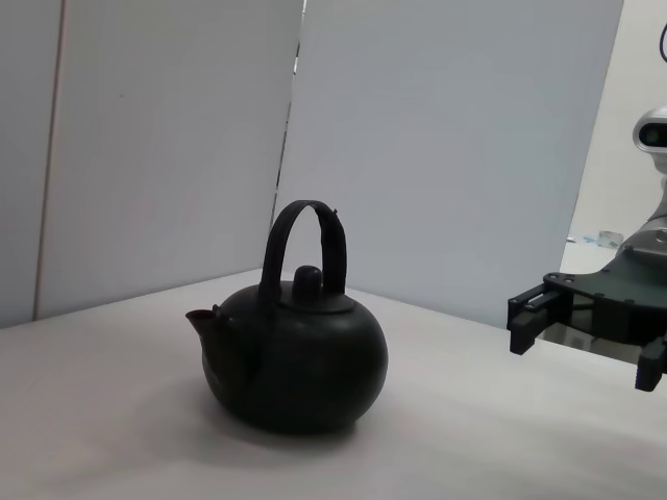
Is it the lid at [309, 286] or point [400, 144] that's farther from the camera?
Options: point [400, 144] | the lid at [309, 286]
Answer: point [400, 144]
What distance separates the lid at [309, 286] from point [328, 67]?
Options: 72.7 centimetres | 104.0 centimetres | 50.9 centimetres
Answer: 50.9 centimetres
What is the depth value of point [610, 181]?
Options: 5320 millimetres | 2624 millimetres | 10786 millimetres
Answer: 2624 millimetres
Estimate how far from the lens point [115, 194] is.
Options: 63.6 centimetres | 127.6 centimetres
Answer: 63.6 centimetres
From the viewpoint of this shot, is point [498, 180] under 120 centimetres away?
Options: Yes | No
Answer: Yes
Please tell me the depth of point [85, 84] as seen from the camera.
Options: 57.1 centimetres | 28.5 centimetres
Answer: 57.1 centimetres
